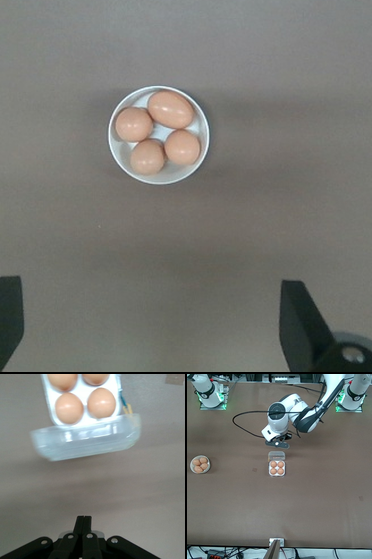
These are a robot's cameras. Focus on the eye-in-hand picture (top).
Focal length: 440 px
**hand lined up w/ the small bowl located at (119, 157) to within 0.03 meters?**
No.

